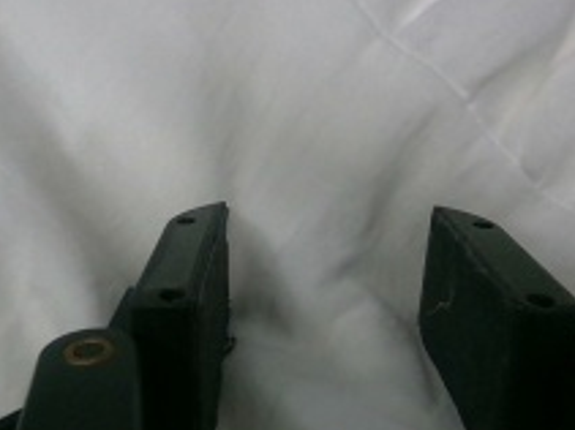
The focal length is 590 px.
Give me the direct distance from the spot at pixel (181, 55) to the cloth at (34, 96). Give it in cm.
Roughly 4.4 centimeters.
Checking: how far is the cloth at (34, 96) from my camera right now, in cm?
Estimated at 17.0 centimeters.
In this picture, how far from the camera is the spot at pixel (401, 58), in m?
About 0.167 meters.
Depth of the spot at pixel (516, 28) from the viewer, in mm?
Approximately 168 millimeters.
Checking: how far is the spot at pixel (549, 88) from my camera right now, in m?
I'd estimate 0.165 meters.
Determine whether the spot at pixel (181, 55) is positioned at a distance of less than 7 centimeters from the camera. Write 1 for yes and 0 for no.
0
